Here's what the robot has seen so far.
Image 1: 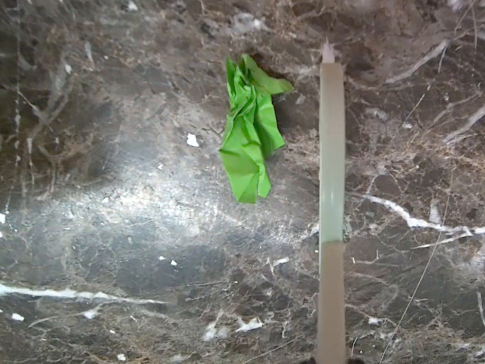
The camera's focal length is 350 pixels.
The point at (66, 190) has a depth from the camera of 228 mm.
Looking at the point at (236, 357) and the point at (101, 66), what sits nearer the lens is the point at (101, 66).
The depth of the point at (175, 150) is 216 mm.
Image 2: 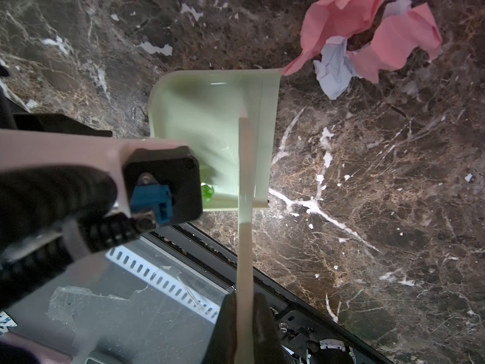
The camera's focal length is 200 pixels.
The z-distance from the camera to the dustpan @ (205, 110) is 202 mm.
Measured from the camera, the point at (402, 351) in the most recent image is 298 mm away.
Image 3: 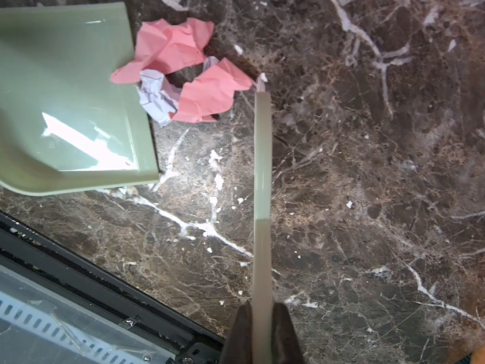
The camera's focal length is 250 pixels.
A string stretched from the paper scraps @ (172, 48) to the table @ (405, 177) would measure 245 mm.
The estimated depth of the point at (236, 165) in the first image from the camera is 198 mm.
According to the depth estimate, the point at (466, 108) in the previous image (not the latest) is 183 mm from the camera.
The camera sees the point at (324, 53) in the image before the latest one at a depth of 181 mm.
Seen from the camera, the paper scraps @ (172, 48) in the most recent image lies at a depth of 198 mm.
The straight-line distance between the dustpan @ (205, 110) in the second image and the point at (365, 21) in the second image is 148 mm.
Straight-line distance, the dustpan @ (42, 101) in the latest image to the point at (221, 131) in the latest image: 150 mm.
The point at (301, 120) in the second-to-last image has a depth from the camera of 203 mm.
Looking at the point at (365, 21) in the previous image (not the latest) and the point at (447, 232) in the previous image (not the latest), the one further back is the point at (447, 232) in the previous image (not the latest).
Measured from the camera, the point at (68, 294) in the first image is 253 mm away.
